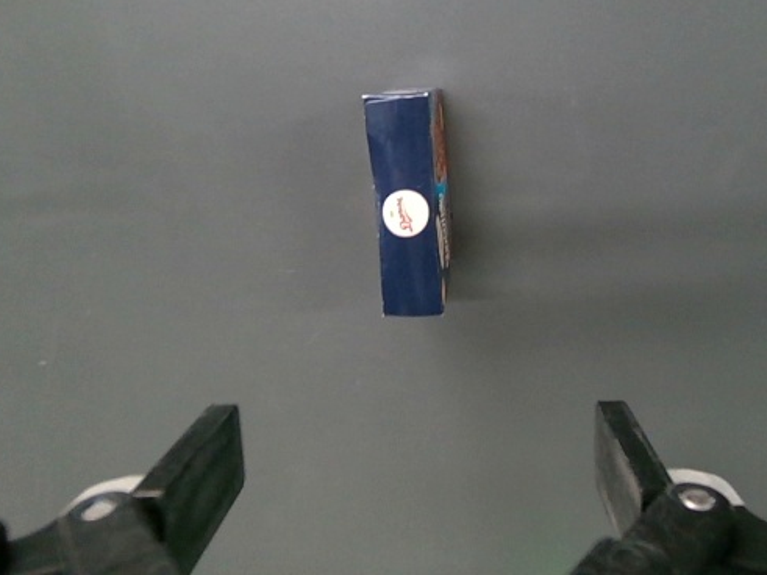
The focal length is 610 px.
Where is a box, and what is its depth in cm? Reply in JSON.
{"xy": [408, 227], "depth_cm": 39.9}
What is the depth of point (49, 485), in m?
0.596
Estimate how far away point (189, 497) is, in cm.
12.1
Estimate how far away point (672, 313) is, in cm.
53.8
